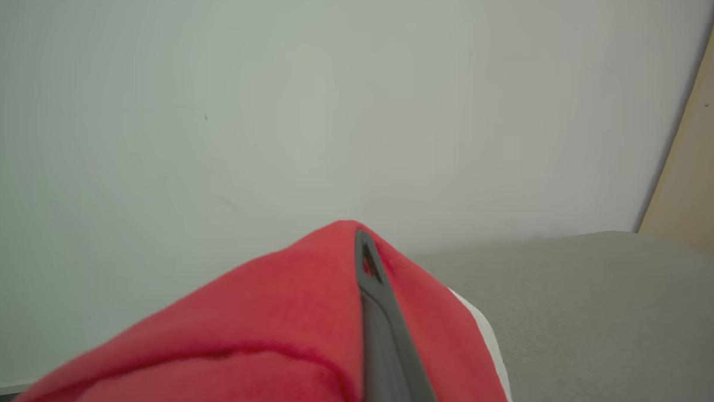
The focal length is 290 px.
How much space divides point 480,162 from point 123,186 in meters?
0.73

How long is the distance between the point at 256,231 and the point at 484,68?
586 millimetres

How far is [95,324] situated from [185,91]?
1.623ft

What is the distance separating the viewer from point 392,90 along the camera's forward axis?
582mm

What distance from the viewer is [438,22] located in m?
0.57

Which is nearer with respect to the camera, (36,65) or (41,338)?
(36,65)

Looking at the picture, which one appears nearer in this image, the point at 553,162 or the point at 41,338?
the point at 41,338

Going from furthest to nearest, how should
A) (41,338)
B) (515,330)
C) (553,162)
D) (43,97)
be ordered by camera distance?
(553,162)
(41,338)
(43,97)
(515,330)

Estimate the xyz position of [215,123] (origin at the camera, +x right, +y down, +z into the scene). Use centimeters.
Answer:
(-25.0, -13.7, 50.4)

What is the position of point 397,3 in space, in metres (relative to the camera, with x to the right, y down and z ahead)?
(0.071, -0.356, 0.537)

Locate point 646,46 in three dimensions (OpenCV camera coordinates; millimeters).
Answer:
(753, -404, 741)

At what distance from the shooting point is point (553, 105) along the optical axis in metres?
0.71

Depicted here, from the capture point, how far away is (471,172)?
2.279ft

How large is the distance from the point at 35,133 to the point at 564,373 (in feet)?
2.60

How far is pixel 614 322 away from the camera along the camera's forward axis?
0.36m

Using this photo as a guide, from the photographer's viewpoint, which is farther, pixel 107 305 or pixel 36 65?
pixel 107 305

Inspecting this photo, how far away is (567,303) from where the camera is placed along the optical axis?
39.7 cm

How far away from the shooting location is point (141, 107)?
1.516ft

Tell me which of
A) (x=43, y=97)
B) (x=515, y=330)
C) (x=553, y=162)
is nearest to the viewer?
(x=515, y=330)

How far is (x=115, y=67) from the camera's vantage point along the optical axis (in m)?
0.44

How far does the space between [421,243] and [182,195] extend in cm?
53.2

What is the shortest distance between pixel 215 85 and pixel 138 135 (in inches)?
6.03

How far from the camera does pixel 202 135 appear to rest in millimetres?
503
